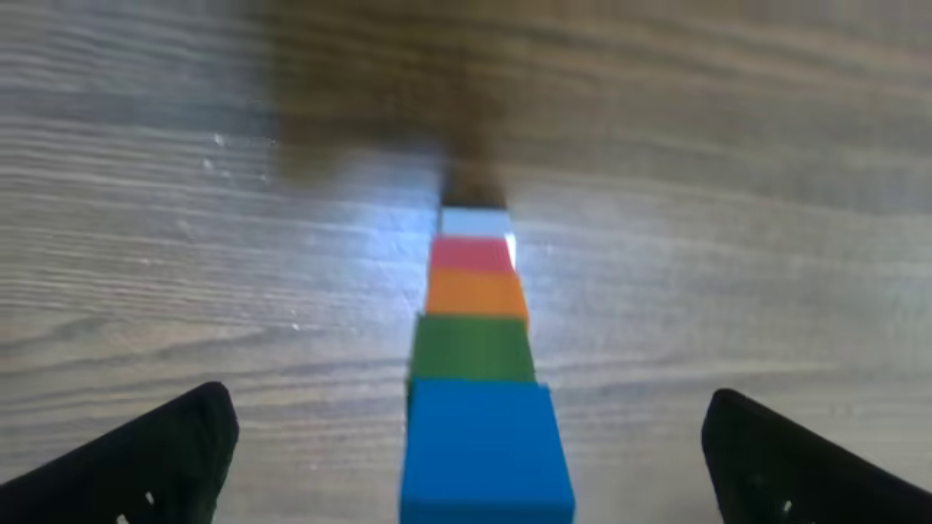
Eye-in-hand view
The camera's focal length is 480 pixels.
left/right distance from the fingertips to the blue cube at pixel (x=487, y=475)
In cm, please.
0.4 cm right
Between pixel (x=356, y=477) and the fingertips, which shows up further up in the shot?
the fingertips
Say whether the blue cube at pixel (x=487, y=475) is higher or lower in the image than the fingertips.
lower
